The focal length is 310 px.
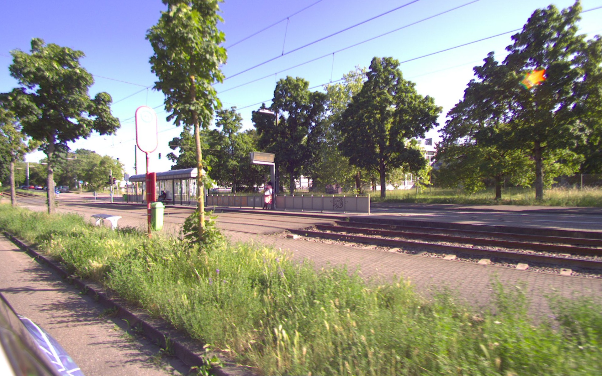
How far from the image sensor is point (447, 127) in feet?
87.6

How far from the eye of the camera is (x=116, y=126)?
42.8 ft

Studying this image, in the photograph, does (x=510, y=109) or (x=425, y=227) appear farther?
(x=510, y=109)

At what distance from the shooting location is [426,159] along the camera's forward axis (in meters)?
30.3

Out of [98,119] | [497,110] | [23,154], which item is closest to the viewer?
[98,119]

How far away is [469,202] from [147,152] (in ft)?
73.9

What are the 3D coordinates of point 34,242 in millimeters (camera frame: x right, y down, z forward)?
(-7218, 1505, 8620)

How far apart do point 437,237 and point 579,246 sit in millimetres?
3347

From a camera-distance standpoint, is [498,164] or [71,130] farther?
[498,164]

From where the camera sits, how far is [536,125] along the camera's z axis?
19419 millimetres

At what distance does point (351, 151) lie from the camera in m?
27.9

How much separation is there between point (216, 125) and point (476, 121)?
3238 centimetres

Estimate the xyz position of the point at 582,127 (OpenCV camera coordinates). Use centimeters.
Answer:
(1750, -354, 1916)

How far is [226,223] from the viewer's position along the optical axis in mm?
13241

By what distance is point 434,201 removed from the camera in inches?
981

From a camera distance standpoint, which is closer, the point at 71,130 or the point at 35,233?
the point at 35,233

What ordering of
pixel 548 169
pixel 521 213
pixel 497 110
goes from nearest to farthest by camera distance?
1. pixel 521 213
2. pixel 497 110
3. pixel 548 169

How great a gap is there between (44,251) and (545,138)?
87.4ft

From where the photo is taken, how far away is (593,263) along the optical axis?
5901 mm

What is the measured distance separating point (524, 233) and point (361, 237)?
501 centimetres

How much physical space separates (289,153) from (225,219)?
2337 cm

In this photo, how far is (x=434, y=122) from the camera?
1092 inches

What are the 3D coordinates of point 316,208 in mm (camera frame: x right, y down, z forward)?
(1124, 1166, 17176)
